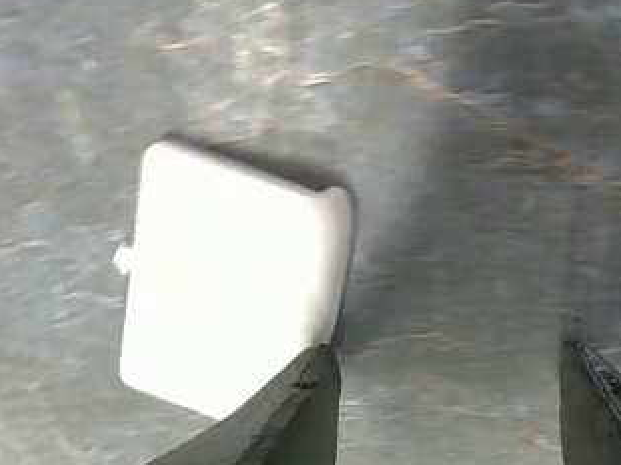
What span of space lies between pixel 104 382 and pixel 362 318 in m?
0.054

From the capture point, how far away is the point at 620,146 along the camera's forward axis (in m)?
0.129

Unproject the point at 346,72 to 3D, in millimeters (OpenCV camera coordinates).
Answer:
(6, -25, 136)

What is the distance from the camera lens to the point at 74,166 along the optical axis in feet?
0.512

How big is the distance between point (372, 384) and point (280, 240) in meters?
0.032

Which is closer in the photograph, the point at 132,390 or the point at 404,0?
the point at 404,0

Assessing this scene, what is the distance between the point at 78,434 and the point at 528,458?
3.53 inches

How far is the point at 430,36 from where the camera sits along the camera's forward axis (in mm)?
131

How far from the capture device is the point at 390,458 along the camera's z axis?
0.539 ft

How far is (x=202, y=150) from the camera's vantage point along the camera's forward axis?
14.8 cm

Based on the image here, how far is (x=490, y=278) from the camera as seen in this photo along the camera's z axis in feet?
0.472

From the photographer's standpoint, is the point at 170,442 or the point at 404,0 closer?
the point at 404,0

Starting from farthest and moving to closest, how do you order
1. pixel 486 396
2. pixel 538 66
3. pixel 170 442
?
1. pixel 170 442
2. pixel 486 396
3. pixel 538 66

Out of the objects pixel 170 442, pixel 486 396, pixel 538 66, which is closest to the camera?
pixel 538 66

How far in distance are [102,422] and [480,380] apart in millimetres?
76

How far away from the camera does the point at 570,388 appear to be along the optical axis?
13.4cm

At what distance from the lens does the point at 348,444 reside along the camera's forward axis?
0.543 feet

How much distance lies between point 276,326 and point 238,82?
0.144 ft

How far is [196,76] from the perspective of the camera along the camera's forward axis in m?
0.143

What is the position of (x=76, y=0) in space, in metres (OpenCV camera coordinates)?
(-0.035, -0.036, 0.144)

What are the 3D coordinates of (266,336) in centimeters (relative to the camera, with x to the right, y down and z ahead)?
(-0.7, 1.9, 15.9)

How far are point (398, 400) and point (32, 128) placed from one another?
0.079 meters

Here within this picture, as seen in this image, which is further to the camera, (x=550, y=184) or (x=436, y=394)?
(x=436, y=394)
